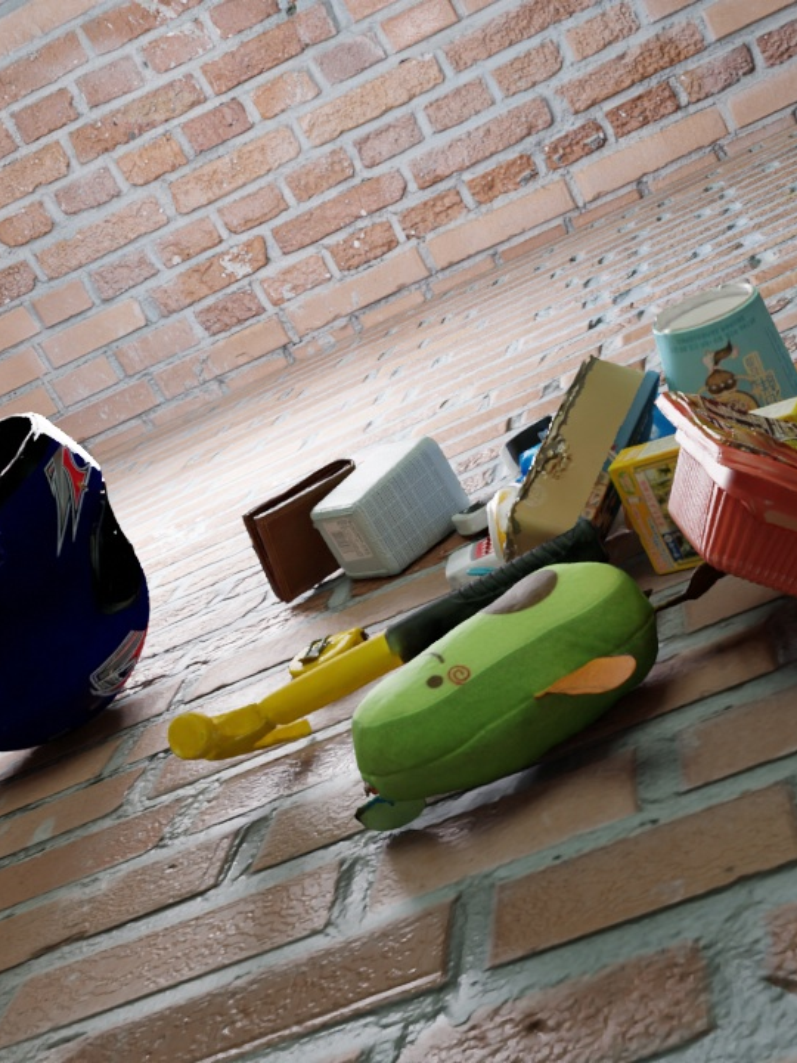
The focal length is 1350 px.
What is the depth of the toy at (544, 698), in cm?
77.5
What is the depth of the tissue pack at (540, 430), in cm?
116.3
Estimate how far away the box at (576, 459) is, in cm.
97.4
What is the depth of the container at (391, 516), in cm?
124.9
